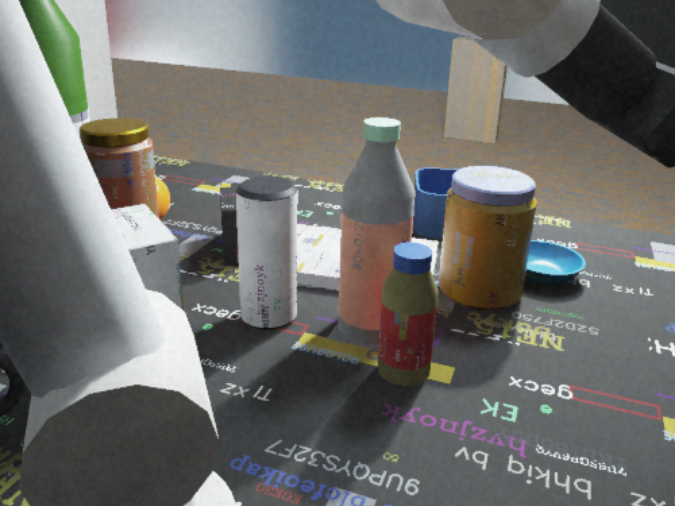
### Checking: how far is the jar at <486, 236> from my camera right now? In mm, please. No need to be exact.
569 millimeters

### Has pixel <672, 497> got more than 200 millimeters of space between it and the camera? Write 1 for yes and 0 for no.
1

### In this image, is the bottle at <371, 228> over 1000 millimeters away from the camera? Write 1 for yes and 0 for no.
0

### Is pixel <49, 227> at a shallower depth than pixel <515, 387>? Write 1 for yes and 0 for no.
1

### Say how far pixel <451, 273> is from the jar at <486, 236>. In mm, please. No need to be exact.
58 millimeters

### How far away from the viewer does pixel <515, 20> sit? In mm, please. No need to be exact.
277 millimeters

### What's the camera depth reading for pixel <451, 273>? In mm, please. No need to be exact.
608 millimeters

